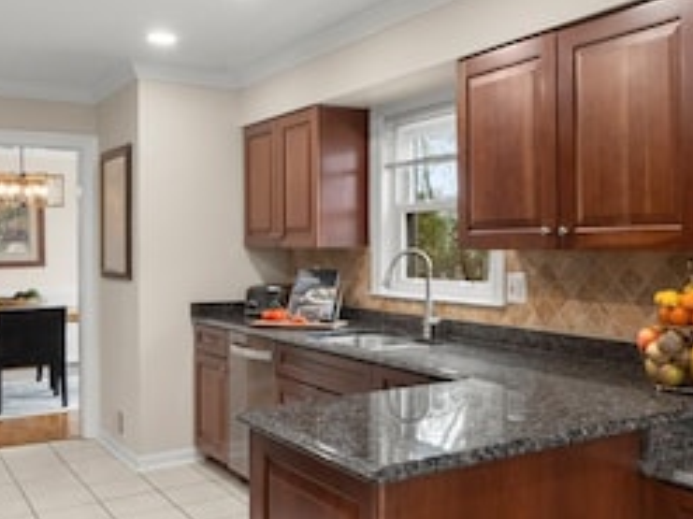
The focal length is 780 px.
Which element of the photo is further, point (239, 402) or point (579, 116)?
point (239, 402)

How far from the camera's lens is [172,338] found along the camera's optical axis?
5.17 m

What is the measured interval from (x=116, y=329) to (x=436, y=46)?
127 inches

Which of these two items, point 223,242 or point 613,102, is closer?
point 613,102

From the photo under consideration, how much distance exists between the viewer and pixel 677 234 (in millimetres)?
2322

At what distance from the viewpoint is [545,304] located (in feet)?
11.2

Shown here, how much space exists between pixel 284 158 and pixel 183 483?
6.71 ft

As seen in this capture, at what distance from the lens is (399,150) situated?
15.1 ft

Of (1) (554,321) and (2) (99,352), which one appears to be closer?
(1) (554,321)

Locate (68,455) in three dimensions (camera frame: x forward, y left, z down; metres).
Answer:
(5.51, 1.84, 1.33)

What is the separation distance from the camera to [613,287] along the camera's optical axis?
307 cm

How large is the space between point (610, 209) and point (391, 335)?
189 cm

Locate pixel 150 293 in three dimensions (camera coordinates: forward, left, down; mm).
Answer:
(5086, 1210, 212)

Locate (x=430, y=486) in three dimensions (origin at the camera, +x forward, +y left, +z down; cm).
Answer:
(171, -19, 50)

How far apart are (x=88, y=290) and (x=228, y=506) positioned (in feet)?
7.69

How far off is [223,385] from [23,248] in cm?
518

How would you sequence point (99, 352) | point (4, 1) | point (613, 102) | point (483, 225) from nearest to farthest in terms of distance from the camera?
point (613, 102) → point (483, 225) → point (4, 1) → point (99, 352)

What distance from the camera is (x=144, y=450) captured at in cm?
508

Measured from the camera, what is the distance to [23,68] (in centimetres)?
532

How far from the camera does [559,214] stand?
2.76 m

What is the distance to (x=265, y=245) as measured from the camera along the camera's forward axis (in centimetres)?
524

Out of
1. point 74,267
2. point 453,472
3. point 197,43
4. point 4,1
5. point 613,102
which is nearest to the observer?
point 453,472

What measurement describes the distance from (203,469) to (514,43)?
3387 mm
